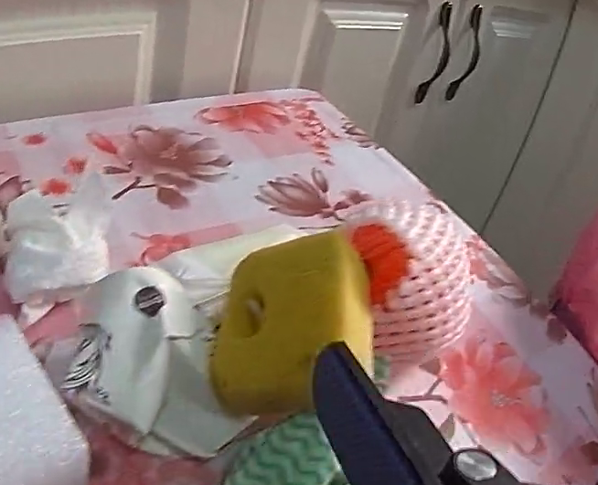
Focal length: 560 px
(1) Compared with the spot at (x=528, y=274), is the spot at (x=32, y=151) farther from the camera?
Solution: nope
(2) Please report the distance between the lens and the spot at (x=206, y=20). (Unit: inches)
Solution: 17.4
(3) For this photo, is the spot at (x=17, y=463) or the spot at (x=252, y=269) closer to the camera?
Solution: spot at (x=17, y=463)
